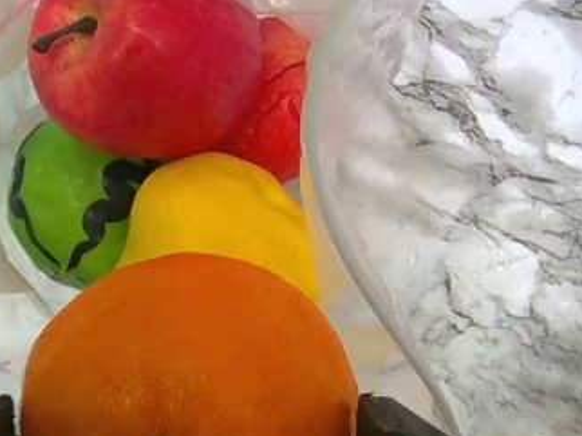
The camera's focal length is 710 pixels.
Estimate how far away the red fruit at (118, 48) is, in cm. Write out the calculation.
Actual span ≈ 7.5 cm
Edge pixels: (33, 29), (259, 80)
Span in the image = √((259 − 33)² + (80 − 29)²) = 232 px
Distance from the camera = focal length × actual span / span in the image = 710 × 7.5 / 232 = 23.0 cm
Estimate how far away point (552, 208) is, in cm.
30.9
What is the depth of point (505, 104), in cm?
30.7
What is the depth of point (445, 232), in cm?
32.0
